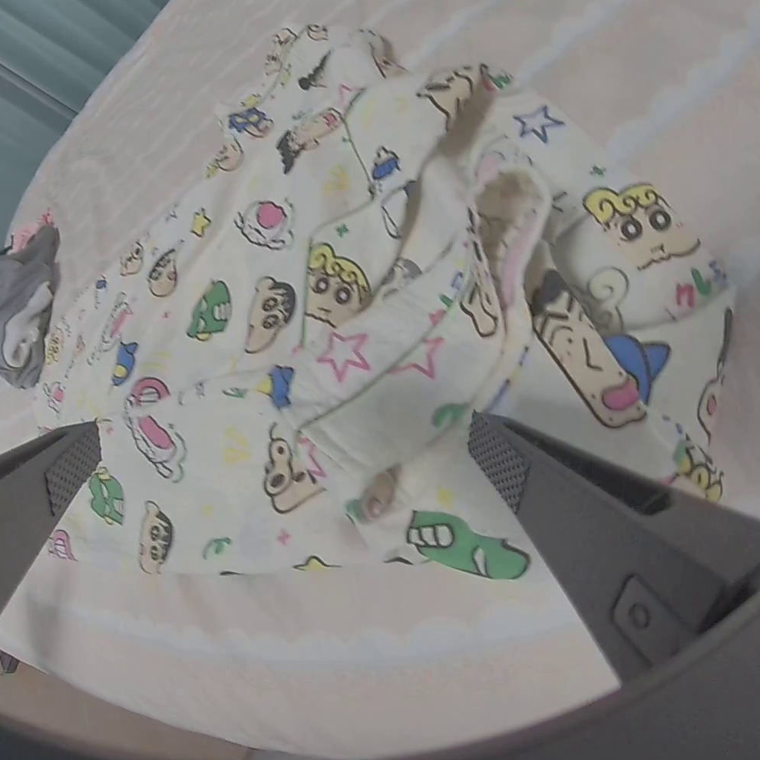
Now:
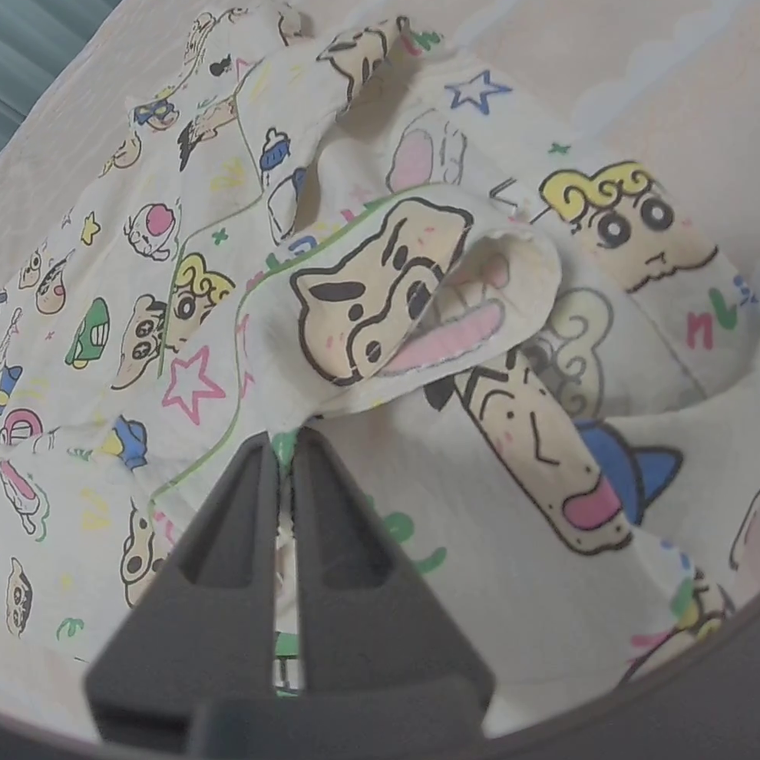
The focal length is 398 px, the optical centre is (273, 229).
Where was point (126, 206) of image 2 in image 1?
[233, 203]
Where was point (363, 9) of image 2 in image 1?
[437, 39]
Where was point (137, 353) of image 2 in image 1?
[267, 324]
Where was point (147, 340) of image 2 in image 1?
[274, 313]
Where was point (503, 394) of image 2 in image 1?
[565, 328]
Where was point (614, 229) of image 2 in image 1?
[631, 228]
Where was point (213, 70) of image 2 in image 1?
[301, 84]
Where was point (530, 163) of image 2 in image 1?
[577, 181]
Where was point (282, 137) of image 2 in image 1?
[392, 154]
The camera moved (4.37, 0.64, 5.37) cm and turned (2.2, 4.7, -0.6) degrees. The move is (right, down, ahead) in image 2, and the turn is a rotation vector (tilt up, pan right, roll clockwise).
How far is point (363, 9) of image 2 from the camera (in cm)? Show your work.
Same point in image 1: (437, 39)
Lens distortion: too large to triangulate
Depth ≈ 22.0 cm
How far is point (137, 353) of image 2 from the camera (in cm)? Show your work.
Same point in image 1: (267, 324)
Lens distortion: too large to triangulate
Depth ≈ 18.9 cm
